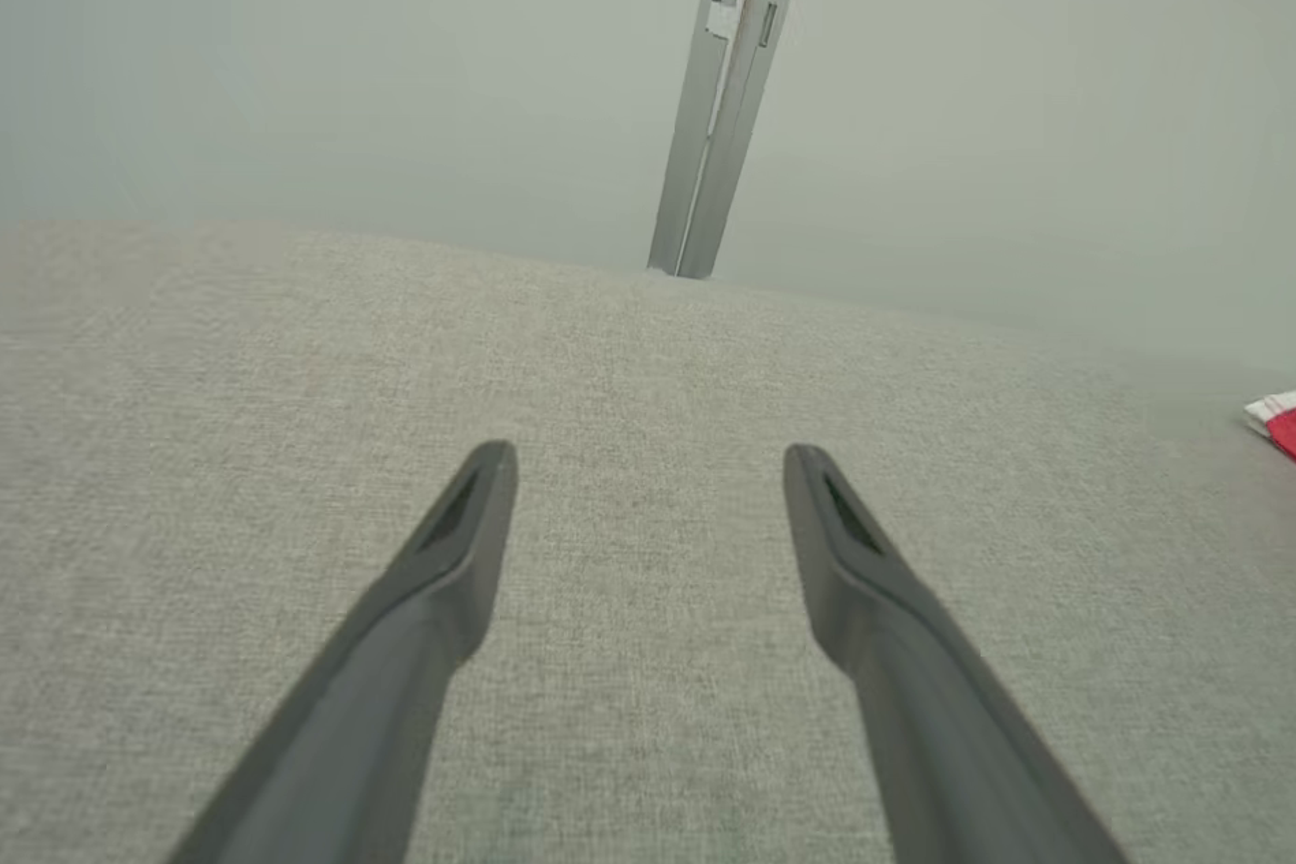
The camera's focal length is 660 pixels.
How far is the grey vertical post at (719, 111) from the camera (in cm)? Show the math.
Physical size ≈ 7.5 cm
Edge pixels: (679, 100), (754, 121)
Size in the image = √((754 - 679)² + (121 - 100)²) = 78 px
Depth = focal length · physical size / size in the image = 660 · 7.5 / 78 = 63.5 cm
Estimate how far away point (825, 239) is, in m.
0.710
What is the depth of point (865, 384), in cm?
32.1
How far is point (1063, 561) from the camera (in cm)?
24.1
